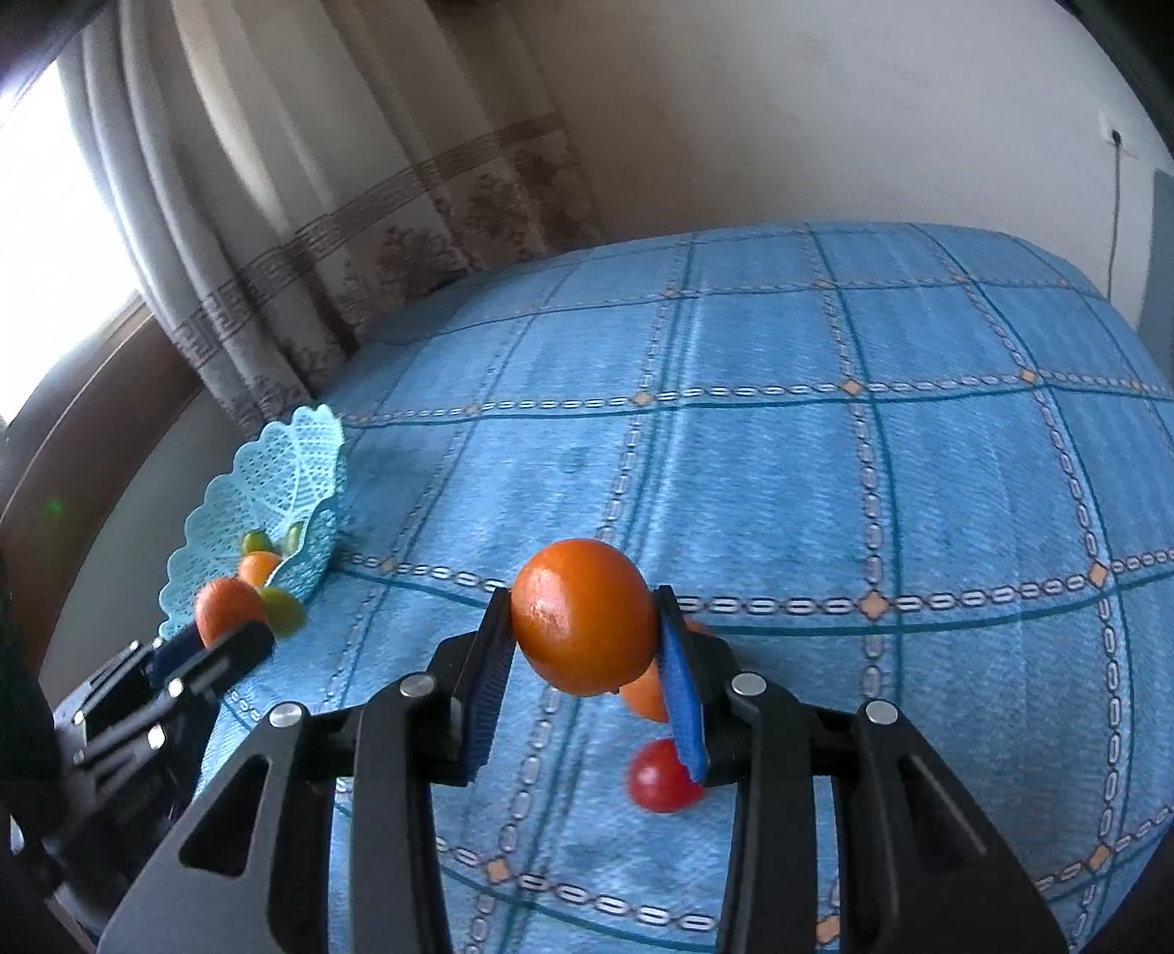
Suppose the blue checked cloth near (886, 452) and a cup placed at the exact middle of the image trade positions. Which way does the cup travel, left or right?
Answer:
Right
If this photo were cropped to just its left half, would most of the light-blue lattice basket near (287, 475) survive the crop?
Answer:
Yes
